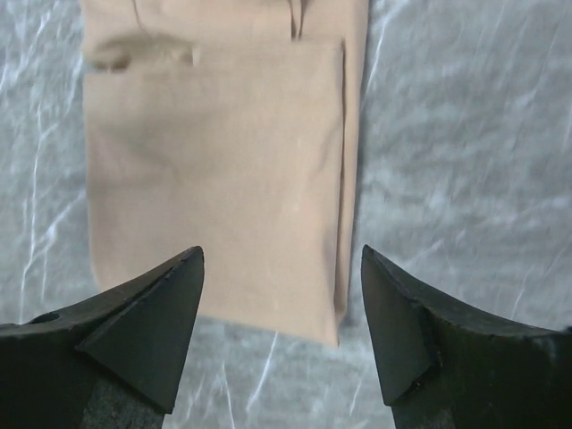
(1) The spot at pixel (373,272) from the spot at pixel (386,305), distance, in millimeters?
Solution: 20 millimeters
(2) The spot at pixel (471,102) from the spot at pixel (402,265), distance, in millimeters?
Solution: 117 millimeters
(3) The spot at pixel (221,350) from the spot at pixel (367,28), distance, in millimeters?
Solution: 282 millimeters
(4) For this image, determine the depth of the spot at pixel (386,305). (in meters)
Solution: 0.106 meters
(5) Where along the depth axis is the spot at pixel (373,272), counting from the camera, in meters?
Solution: 0.125 meters
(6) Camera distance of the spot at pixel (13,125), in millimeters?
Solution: 350 millimeters
